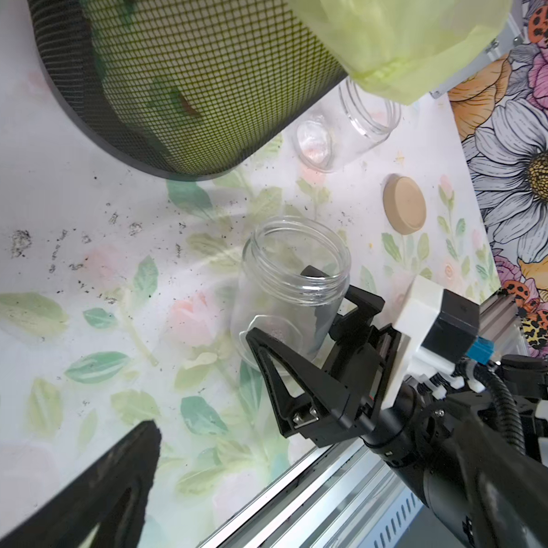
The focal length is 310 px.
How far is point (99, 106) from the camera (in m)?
0.213
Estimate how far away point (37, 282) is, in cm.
20.8
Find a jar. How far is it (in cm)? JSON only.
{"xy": [308, 299], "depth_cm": 22.6}
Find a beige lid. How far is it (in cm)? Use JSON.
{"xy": [403, 197], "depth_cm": 46.2}
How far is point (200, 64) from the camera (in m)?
0.156
